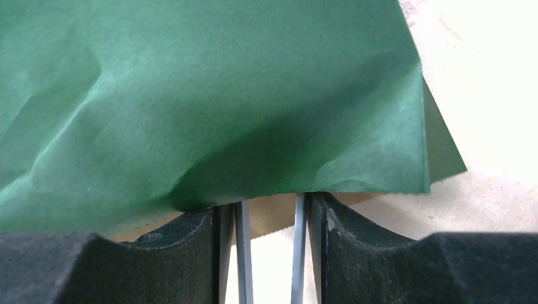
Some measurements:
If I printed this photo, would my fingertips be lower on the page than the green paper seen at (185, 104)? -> yes
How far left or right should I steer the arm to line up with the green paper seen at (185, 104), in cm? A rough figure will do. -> left: 3
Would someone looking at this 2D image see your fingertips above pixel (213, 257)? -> yes
